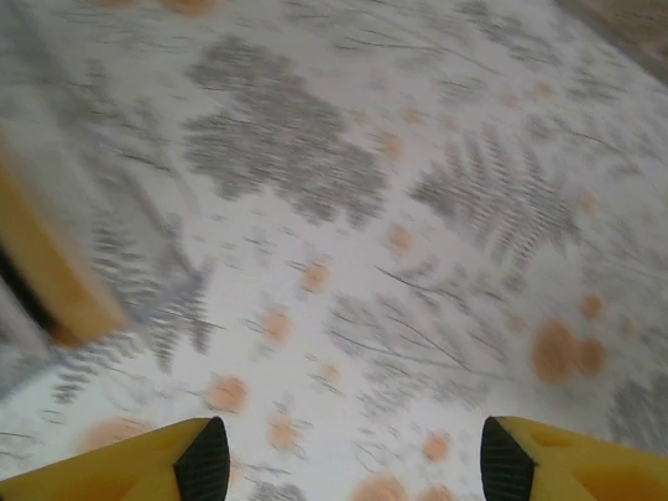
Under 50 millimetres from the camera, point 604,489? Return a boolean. False
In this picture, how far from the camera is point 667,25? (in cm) That's 41.5 centimetres.
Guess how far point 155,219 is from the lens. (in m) Around 0.241 metres.
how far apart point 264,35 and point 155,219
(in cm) Estimated: 12.1 centimetres.
